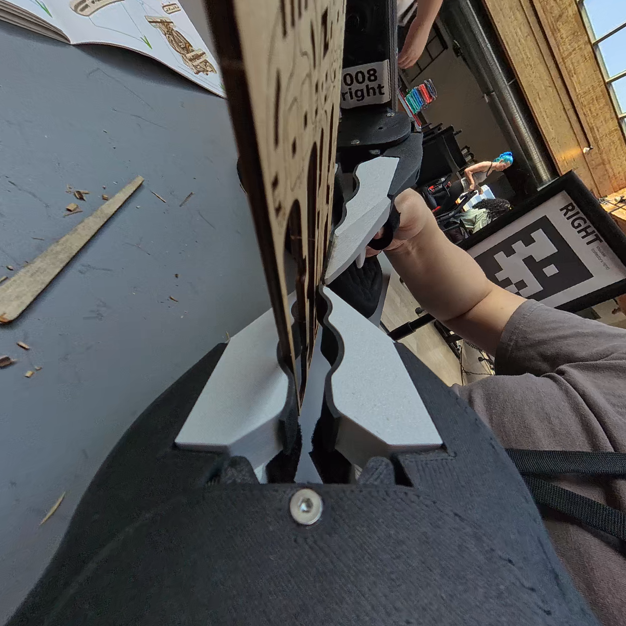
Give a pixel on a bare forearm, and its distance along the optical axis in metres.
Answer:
[444,270], 0.344 metres

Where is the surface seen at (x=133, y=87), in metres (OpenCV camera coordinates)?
(-0.112, -0.140, 0.175)

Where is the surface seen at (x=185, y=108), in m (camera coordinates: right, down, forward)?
(-0.094, -0.150, 0.205)

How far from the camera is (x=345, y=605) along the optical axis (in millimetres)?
39

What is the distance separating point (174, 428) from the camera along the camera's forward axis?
0.068 meters

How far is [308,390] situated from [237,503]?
0.418 feet

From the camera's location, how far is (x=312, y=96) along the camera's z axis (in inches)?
2.38

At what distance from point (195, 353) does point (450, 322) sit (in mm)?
386

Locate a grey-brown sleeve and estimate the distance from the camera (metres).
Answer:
(554, 377), 0.268 metres

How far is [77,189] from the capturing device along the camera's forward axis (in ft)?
0.403

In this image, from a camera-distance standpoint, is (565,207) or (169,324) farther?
(565,207)

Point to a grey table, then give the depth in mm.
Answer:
[92, 164], 133 mm

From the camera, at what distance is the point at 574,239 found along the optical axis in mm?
538

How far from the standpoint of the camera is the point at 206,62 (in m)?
0.251

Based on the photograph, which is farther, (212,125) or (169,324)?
(212,125)

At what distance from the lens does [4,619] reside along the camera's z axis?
0.218ft

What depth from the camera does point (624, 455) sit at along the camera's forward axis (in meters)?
0.194

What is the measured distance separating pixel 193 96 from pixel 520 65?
740.7 cm

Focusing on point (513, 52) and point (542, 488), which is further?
point (513, 52)

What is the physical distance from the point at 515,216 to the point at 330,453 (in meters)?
0.664

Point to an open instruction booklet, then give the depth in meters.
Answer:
(128,25), 0.179 meters
